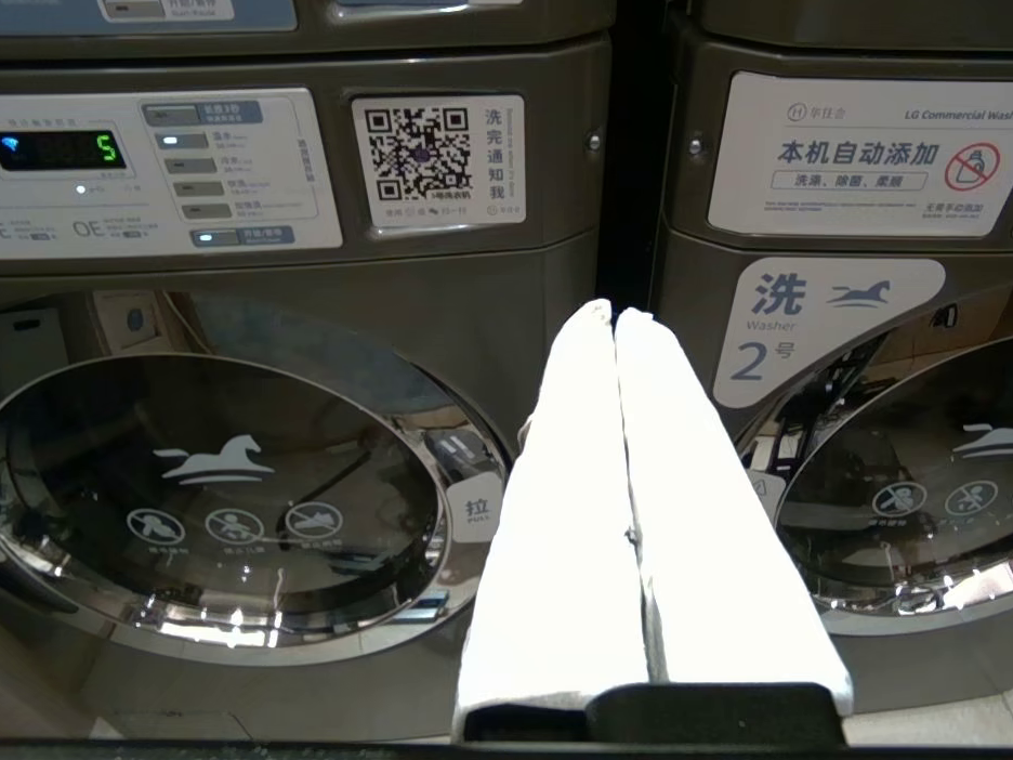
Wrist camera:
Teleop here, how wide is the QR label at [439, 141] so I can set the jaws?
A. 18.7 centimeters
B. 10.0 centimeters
B
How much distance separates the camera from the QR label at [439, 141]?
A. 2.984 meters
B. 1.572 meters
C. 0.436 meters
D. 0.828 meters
C
